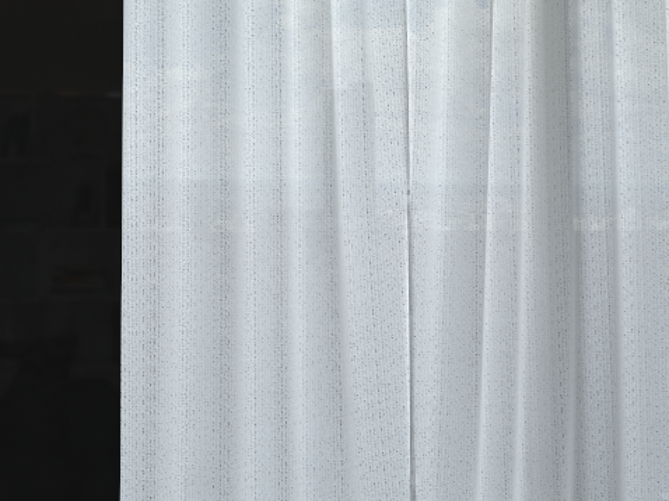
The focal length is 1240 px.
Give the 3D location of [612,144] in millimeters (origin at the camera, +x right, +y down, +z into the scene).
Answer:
(688, -262, 3031)

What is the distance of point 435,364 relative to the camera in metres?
2.94

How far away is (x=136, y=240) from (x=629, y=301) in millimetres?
1233

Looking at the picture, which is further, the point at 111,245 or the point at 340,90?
the point at 340,90

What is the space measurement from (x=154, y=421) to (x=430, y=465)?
659mm

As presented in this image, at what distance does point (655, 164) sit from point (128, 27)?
4.34ft

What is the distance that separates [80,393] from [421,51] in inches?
67.2

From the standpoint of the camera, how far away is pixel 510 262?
116 inches

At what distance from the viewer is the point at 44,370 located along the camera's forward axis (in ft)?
4.52

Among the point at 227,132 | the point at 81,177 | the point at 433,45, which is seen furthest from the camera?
the point at 433,45

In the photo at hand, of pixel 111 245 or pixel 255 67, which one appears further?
pixel 255 67

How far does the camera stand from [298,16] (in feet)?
9.35

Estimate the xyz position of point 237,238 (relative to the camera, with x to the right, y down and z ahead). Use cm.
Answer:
(-22, -3, 277)

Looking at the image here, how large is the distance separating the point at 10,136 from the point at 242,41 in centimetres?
150

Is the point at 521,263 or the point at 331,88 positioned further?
the point at 521,263

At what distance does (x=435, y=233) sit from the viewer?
2.95 metres

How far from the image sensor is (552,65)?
299 centimetres

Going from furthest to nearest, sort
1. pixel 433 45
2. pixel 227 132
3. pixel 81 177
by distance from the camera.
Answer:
pixel 433 45 > pixel 227 132 > pixel 81 177

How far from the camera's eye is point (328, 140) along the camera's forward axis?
279 cm

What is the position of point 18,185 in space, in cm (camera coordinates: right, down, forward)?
(-35, -7, 137)

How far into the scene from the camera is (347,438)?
2.83 meters

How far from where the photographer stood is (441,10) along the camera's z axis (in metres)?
2.96

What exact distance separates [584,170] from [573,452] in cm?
69
